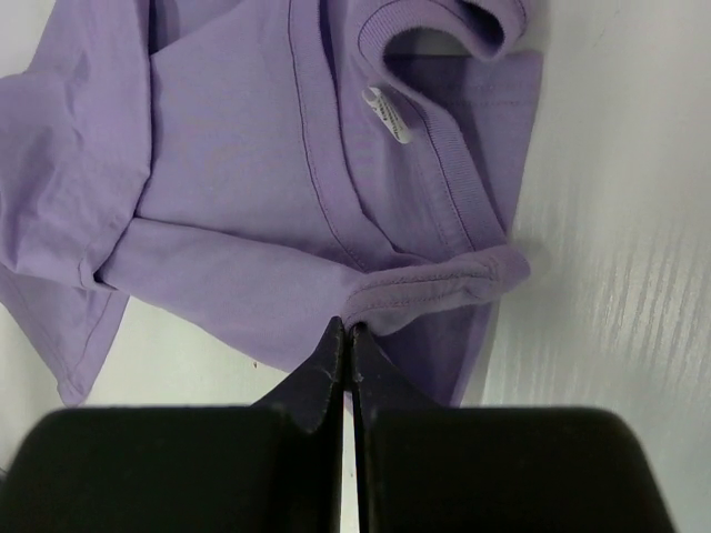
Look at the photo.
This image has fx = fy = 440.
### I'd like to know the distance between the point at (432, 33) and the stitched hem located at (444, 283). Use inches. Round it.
It comes to 4 inches.

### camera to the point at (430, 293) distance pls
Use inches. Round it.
Close to 6 inches.

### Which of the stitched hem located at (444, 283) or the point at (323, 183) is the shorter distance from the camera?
I'd say the stitched hem located at (444, 283).

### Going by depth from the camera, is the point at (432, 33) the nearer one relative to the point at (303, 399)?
No.

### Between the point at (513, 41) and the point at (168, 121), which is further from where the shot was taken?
The point at (168, 121).

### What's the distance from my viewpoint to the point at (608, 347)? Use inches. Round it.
About 7 inches from the camera.

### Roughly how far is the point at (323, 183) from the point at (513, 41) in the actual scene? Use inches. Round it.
I get 4 inches.

